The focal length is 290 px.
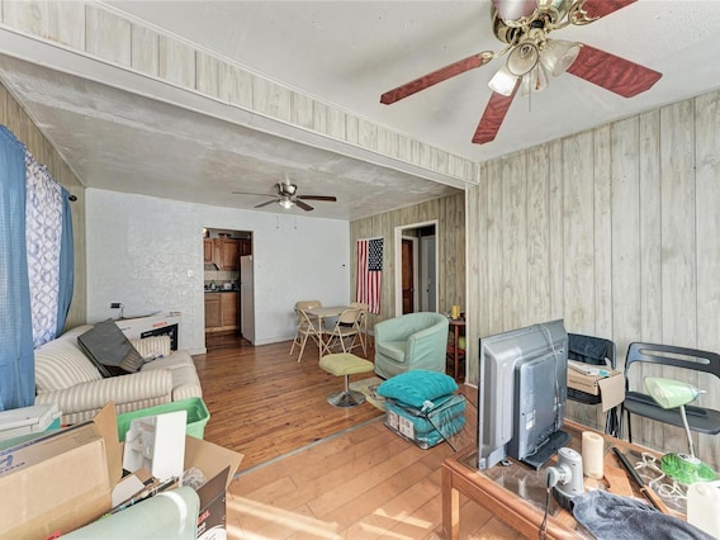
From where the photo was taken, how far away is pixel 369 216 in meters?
5.56

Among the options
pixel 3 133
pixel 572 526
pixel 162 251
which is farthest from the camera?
pixel 162 251

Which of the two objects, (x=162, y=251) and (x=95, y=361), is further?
(x=162, y=251)

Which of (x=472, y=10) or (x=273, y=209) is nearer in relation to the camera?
(x=472, y=10)

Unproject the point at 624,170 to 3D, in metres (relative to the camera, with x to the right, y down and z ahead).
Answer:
(1.96, -0.74, 2.16)

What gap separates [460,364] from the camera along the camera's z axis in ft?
12.5

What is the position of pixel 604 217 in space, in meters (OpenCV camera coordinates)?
(1.89, -0.41, 2.26)

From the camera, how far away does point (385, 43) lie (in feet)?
4.79

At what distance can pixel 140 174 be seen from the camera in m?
3.19

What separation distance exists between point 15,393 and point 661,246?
3900mm

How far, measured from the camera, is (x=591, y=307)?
2329 mm

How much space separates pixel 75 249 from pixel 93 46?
9.77 ft

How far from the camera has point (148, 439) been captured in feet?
3.68

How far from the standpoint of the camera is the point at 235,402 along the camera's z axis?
9.23 feet

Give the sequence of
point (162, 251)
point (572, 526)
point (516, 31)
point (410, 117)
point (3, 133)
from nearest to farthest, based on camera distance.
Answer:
point (572, 526), point (516, 31), point (3, 133), point (410, 117), point (162, 251)

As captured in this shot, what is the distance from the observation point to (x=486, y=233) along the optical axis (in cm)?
301

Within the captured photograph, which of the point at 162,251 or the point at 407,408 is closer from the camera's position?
the point at 407,408

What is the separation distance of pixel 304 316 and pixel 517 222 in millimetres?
3087

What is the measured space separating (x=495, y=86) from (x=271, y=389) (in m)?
3.20

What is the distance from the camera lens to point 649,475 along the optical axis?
3.36 ft

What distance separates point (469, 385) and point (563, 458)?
2444mm

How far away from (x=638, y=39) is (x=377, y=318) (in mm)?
4635

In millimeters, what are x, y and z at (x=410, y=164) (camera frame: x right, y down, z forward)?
(432, -919, 2509)
